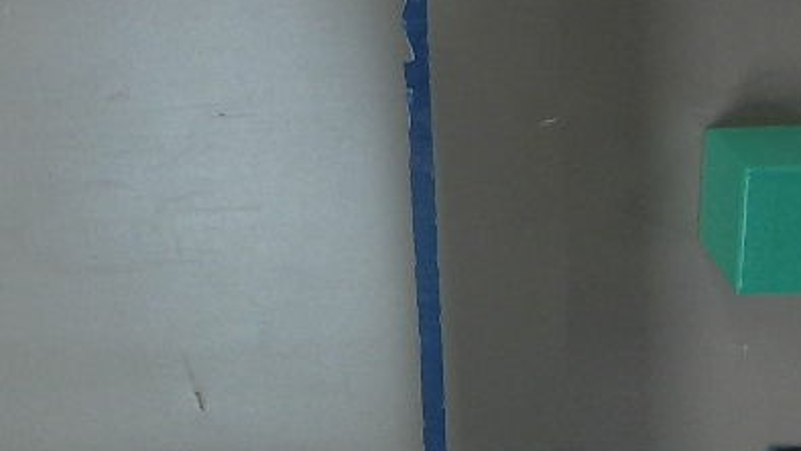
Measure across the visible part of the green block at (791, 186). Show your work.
Physical size ~ 6.5 cm
Edges: (791, 126), (791, 293)
Apparent size = 293 - 126 = 167 px
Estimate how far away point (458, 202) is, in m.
0.386
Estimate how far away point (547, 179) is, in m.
0.382
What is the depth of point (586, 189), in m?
0.383
